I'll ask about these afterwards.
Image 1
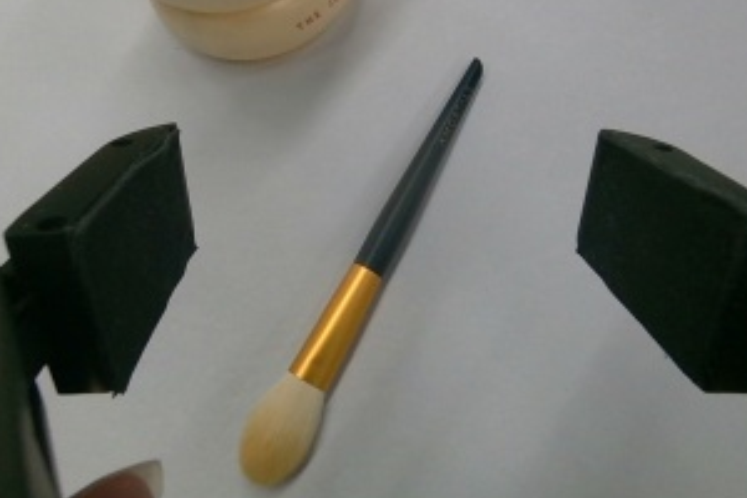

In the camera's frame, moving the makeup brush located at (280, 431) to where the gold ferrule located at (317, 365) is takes 1.2 centimeters to the right, 2.1 centimeters up and 0.8 centimeters forward.
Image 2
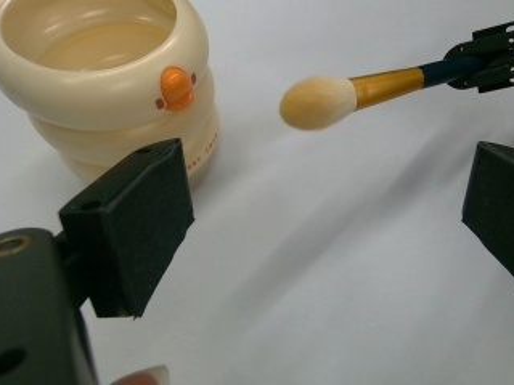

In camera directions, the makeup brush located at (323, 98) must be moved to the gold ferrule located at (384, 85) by 3.1 centimeters to the right, 1.3 centimeters up and 2.3 centimeters forward.
